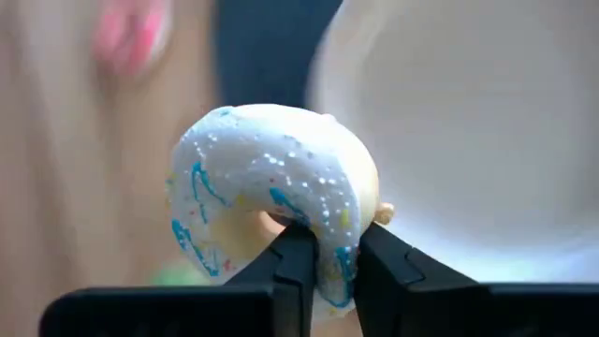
What planar nudge makes the fingers point straight at the beige plate at x=468, y=140? [mm]

Right: 89 millimetres; up: 8 millimetres.

What is the forward (approach-axis) distance from the jaw tips to the beige plate at x=468, y=140? [mm]

81 millimetres.

How much left-right adjustment before the fingers are lined up with the white-iced donut at x=271, y=187? [mm]

Left: 19 millimetres.

